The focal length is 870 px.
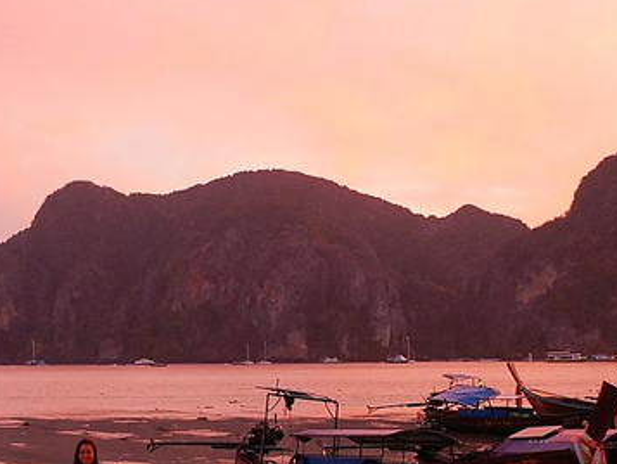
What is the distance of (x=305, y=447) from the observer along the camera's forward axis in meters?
35.6

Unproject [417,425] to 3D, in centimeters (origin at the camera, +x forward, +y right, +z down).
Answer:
(4337, 538, 965)

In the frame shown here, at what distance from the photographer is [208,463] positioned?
1191 inches

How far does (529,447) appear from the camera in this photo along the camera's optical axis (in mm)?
16857

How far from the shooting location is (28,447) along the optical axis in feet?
116

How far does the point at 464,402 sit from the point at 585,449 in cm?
1976

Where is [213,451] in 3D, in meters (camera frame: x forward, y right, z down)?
(33.73, -3.76, 8.67)

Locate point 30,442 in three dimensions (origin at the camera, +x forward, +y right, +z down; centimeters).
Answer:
(3751, -1241, 940)

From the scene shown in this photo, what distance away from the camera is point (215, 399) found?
7321 cm

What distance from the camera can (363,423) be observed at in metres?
47.5

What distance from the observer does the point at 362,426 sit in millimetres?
44730

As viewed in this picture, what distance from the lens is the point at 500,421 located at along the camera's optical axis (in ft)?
137

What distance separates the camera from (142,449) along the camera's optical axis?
1351 inches
